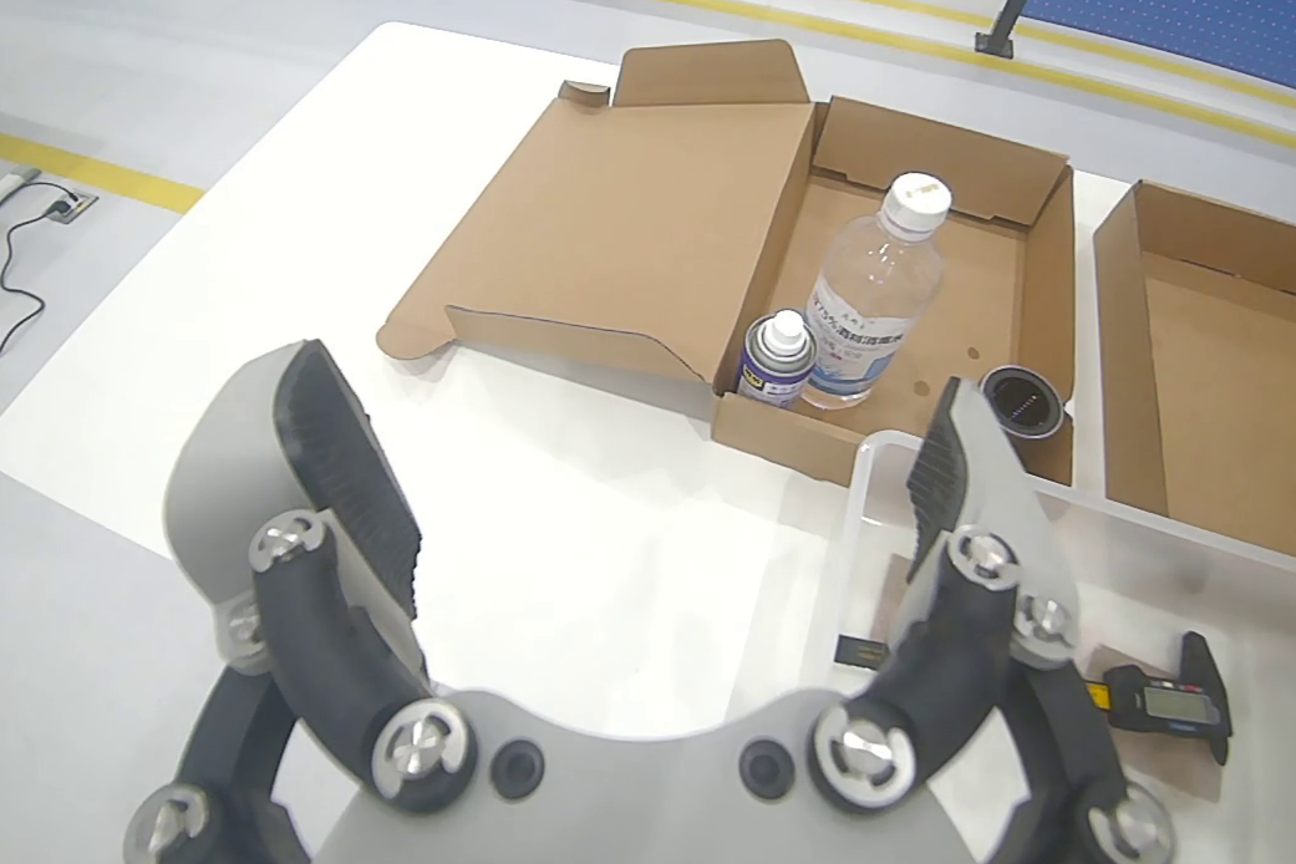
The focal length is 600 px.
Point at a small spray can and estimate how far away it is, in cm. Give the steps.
Pixel: (778, 347)
Edges: (744, 349), (813, 363)
Apparent size = sqrt((813 - 744)^2 + (363 - 349)^2) = 70 px
Real size: about 4.1 cm
Distance from the camera = focal length * real size / apparent size = 600 * 4.1 / 70 = 35.1 cm
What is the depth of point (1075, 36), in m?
2.048
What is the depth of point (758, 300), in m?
0.451
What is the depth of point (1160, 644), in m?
0.347
